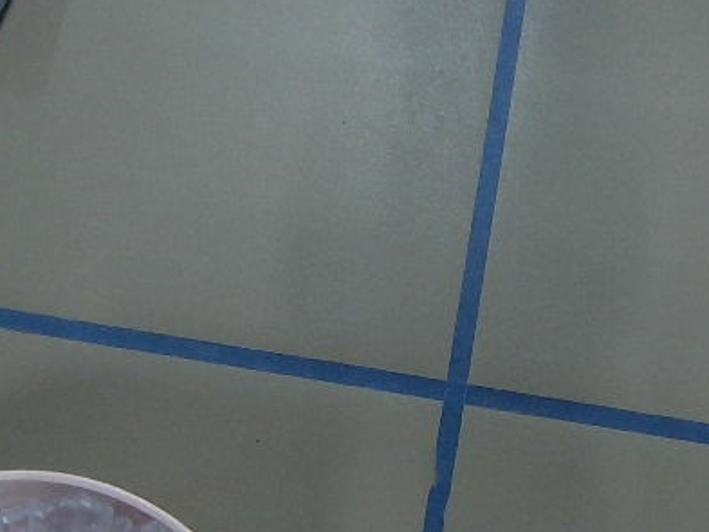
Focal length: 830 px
distance camera to the surface at 477,125 - 42.8 cm
the surface at 619,343–the surface at 269,118 distance - 20.9 cm
the surface at 269,118 depth - 43.2 cm
camera range to the surface at 210,305 - 41.3 cm
the surface at 157,159 distance from lens - 43.0 cm
the surface at 358,293 depth - 41.1 cm
3D distance between the surface at 210,305 and the surface at 157,159 - 8.1 cm
straight-line distance the surface at 477,125 to the surface at 358,293 - 10.6 cm
